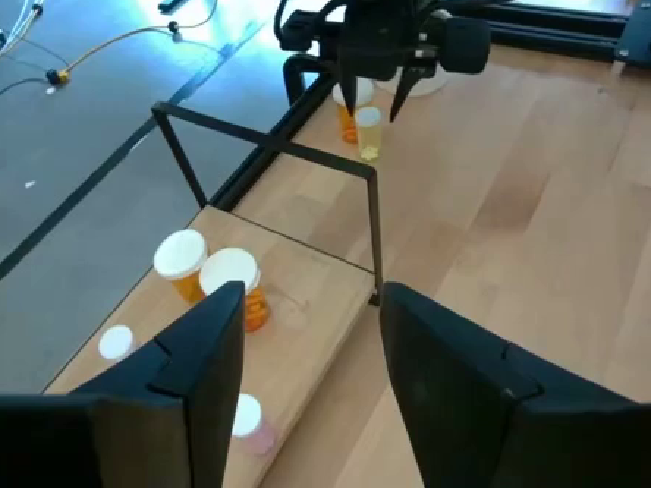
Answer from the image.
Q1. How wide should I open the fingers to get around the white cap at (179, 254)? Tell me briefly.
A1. To fit around the white cap at (179, 254), the fingers should spread 4.4 centimeters.

